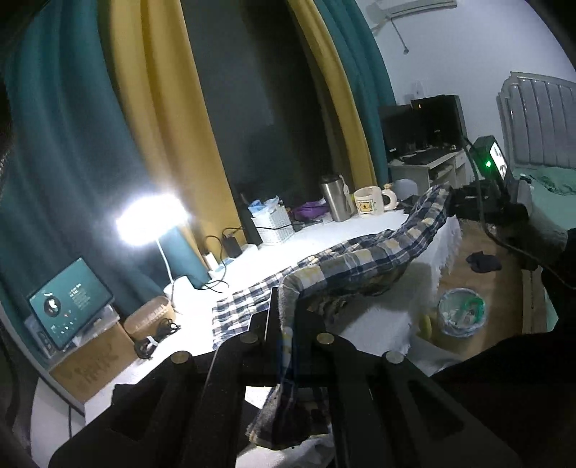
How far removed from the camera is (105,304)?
0.377 metres

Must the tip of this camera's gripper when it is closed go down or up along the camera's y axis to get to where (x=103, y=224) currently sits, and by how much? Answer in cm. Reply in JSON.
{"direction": "up", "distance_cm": 6.8}

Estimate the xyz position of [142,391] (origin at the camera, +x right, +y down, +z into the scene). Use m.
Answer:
(-0.045, 0.048, 0.045)

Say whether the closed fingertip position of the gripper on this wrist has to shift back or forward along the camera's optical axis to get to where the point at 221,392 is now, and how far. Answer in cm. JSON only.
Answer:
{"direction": "back", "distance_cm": 8.0}

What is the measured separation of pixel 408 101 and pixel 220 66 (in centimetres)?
158.0

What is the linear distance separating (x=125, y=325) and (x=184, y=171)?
45.8 cm

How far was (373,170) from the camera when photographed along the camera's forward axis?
3.257 ft

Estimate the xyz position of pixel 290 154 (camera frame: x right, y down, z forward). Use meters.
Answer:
(0.015, -0.360, 0.902)

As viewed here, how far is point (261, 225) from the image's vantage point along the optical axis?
0.728 meters

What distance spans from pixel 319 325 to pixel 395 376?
43 mm

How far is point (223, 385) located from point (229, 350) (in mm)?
17

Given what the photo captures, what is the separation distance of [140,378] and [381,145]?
1342mm

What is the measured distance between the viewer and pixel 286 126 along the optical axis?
86.9 cm

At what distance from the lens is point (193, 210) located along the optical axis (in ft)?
2.002

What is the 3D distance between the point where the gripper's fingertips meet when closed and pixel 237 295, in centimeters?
43.4

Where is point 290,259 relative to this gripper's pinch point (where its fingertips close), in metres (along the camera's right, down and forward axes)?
(0.011, 0.024, 0.493)

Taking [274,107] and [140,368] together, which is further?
[274,107]

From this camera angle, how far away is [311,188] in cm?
98.8

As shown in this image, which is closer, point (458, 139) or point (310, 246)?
point (310, 246)

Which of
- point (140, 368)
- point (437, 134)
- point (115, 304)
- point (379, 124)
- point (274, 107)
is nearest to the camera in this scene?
point (140, 368)

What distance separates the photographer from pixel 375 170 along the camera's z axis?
41.82 inches

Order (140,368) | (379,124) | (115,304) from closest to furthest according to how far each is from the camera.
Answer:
(140,368) → (115,304) → (379,124)

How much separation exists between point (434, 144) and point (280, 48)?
4.587 feet

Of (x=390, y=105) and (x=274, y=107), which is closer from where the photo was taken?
(x=274, y=107)

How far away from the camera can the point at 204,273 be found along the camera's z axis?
0.638 metres

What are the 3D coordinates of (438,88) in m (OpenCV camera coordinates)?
(1.311, -1.296, 1.237)

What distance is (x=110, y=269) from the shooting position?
433 millimetres
